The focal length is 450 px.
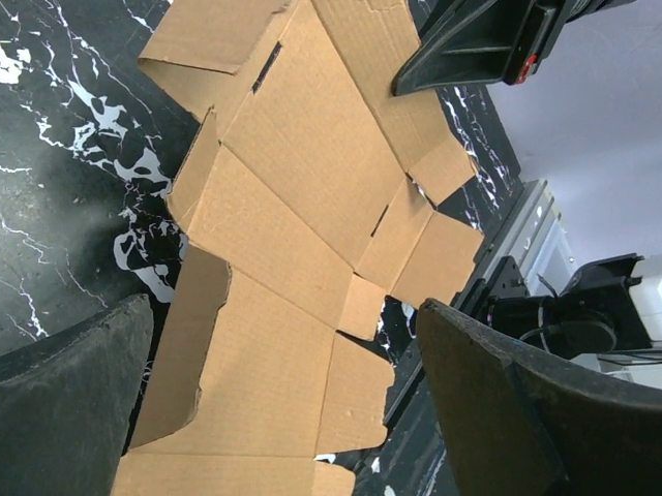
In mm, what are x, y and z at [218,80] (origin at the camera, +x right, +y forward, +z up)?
(-47, 184, 70)

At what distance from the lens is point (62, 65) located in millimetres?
231

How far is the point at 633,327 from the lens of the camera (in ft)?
1.302

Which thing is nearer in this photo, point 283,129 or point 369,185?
point 283,129

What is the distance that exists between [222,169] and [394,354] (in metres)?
0.248

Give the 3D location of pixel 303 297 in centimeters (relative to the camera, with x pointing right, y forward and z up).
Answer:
(-1.8, 28.1, -3.1)

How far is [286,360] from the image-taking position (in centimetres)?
26.1

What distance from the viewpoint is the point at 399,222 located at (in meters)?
0.379

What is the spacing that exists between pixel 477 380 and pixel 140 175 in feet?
0.724

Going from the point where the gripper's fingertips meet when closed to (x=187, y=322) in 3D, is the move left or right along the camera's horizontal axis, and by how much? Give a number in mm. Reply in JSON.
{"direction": "left", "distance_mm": 42}

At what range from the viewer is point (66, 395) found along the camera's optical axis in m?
0.086

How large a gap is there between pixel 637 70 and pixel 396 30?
0.437 metres

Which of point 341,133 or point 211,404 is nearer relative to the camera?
point 211,404

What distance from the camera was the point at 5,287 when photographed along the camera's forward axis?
0.645ft

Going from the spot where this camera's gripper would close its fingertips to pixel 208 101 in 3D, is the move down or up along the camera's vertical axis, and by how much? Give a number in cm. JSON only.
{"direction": "up", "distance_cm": 8.1}

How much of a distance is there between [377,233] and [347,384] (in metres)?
0.119

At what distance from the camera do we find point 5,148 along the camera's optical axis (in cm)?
20.6

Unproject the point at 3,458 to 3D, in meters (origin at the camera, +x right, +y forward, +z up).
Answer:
(-0.053, 0.066, -0.034)

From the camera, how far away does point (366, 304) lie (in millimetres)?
363

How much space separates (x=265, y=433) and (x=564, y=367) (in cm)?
19.1

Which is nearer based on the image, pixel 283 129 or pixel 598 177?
pixel 283 129

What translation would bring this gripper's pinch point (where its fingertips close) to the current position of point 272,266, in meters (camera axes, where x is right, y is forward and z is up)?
(-0.017, 0.101, 0.009)

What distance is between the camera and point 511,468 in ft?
0.290

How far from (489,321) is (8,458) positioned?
0.474 m

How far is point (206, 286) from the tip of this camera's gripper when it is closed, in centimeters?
5.3

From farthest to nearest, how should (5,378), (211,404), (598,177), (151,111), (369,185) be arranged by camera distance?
(598,177)
(369,185)
(151,111)
(211,404)
(5,378)

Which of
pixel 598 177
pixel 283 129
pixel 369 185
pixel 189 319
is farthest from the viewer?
pixel 598 177
